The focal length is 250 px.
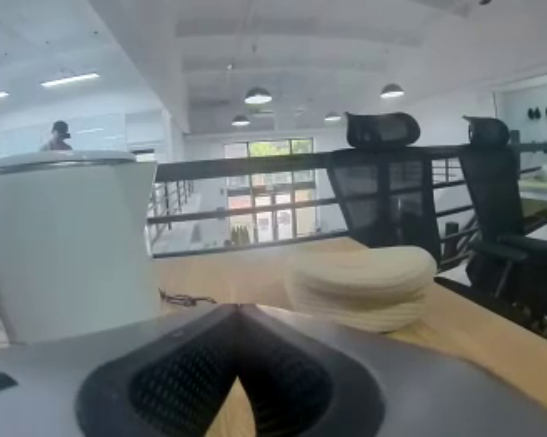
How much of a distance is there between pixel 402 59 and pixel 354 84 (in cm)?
136.7

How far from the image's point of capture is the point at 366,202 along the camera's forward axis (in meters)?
0.996

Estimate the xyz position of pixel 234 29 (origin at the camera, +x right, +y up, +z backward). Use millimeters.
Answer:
(-658, 3465, -3800)

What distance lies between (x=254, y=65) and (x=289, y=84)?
1.002 meters

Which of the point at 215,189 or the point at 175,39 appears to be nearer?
the point at 175,39

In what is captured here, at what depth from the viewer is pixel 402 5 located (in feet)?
11.082

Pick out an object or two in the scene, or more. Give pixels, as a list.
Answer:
- kettle (55,242)

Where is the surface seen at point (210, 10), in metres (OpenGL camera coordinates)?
(-0.995, 3.492, -3.299)

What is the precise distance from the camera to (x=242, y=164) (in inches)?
43.28

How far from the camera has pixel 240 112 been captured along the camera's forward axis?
6.184 m

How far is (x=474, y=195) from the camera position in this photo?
1046 millimetres

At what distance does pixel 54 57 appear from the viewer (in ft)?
10.743

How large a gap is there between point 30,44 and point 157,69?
328.1cm

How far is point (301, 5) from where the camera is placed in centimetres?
340.9

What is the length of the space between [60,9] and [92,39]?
3.515 feet

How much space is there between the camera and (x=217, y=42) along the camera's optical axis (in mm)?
4130

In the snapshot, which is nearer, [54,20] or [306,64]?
[54,20]

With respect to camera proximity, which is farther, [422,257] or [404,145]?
[404,145]
